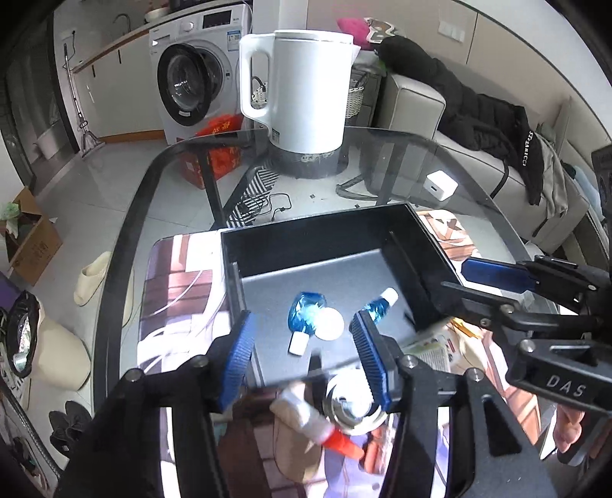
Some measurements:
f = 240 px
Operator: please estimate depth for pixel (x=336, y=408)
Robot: 15.1 centimetres
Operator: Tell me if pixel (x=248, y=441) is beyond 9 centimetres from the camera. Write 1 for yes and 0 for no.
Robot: 1
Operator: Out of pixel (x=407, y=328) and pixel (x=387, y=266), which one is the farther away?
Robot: Pixel (x=387, y=266)
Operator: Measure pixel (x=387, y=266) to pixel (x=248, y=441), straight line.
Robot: 22.1 centimetres
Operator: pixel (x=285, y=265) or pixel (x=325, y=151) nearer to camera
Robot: Pixel (x=285, y=265)
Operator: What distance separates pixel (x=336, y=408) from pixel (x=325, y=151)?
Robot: 38.9 centimetres
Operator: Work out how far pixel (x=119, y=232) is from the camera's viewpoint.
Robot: 26.2 centimetres
